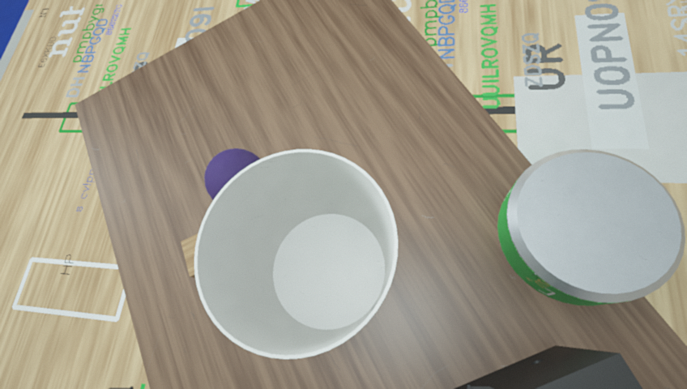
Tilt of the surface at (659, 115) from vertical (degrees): 90
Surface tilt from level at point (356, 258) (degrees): 0
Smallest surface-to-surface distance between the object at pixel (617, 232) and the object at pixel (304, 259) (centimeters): 7
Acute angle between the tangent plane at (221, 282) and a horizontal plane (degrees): 84
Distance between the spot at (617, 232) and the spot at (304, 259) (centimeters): 18
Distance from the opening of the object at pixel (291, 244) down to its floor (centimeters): 8
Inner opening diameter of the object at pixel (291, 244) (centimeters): 9
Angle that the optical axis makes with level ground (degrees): 68
